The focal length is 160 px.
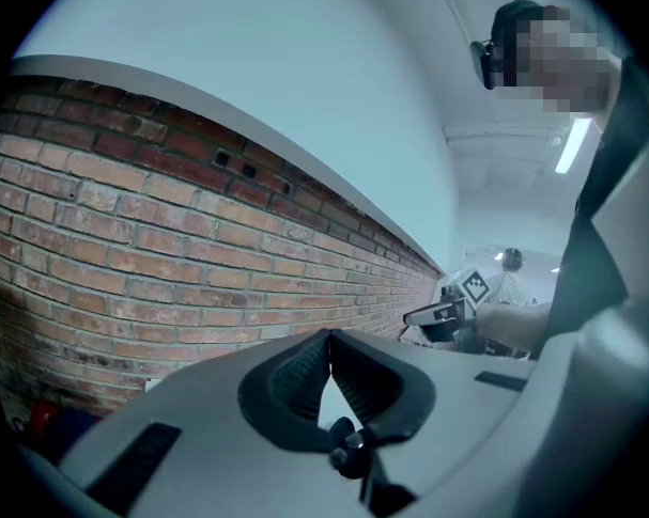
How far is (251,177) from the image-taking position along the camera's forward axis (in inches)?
15.06

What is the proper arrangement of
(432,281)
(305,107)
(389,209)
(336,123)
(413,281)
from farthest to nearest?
1. (432,281)
2. (413,281)
3. (389,209)
4. (336,123)
5. (305,107)

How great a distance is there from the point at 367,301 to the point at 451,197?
2.06 meters

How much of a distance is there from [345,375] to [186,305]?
0.44 metres

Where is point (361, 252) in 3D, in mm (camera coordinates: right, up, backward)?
(183, 31, -776)

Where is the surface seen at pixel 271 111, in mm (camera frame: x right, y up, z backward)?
(-108, 296, -244)

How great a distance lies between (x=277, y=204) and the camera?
45.0cm

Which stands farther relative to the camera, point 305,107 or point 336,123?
point 336,123

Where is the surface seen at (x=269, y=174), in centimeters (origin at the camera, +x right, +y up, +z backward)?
(-15.6, 24.1, -41.3)

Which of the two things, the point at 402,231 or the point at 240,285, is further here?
the point at 402,231

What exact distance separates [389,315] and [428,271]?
1071 mm

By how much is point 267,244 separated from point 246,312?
0.709 feet

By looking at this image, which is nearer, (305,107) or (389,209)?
(305,107)

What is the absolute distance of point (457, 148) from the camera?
5.443 feet

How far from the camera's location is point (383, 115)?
0.48m

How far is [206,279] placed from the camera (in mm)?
358

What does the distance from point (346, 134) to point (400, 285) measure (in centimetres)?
115.0

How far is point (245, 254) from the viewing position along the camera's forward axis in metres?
0.42

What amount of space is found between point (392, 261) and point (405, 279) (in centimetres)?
36.9

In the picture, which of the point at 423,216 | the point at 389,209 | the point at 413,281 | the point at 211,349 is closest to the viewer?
the point at 211,349

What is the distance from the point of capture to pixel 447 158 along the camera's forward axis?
142.5 cm

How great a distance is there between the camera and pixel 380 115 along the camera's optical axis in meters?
0.47

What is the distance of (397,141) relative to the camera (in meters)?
0.58
